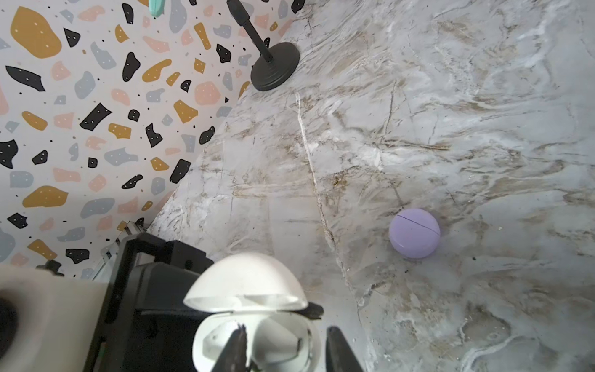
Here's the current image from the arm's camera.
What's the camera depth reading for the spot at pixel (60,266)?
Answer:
53.8 cm
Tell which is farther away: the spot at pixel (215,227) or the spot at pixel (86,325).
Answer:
The spot at pixel (215,227)
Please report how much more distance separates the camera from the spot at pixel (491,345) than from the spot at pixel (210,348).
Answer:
14.1 cm
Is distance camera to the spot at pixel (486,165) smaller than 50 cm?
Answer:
Yes
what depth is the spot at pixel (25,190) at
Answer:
46.9 cm
